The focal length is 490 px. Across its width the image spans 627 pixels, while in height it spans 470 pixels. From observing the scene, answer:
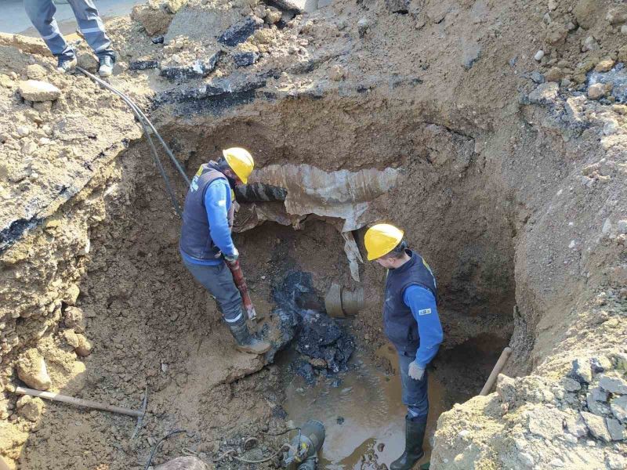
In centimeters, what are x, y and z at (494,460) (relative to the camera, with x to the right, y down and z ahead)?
(74, 93, 201)

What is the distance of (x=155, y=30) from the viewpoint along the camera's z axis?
5.09 metres

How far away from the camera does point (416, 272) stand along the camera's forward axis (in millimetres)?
3125

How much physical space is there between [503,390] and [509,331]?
2.04 meters

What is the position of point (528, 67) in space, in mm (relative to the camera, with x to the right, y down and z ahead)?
(1630, -1268, 3721)

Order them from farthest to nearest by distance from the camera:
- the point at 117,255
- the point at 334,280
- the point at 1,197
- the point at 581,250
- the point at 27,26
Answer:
the point at 27,26 → the point at 334,280 → the point at 117,255 → the point at 1,197 → the point at 581,250

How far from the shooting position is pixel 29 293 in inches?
137

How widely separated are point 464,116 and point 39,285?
347cm

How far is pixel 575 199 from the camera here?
2955 mm

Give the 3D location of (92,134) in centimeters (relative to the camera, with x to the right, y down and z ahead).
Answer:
(-182, -83, 405)

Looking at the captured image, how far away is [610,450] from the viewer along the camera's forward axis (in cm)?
189

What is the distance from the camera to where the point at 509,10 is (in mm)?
3939

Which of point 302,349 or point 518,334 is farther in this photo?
point 302,349

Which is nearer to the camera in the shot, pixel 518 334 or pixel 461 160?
pixel 518 334

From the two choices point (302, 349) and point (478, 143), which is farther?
point (302, 349)

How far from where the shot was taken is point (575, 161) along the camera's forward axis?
317 cm

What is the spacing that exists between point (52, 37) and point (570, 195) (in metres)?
4.31

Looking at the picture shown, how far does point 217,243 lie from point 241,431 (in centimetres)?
162

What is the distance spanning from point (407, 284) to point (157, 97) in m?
2.96

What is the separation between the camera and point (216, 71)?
466cm

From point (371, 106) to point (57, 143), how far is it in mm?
2601

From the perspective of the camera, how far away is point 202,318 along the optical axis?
4727mm

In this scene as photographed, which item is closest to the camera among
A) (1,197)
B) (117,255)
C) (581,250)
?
(581,250)
